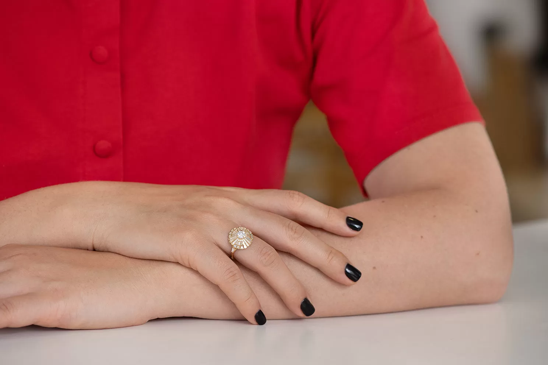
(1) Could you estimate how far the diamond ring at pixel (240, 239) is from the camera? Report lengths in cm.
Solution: 53.5 cm
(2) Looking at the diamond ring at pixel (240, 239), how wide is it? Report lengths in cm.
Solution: 1.4 cm
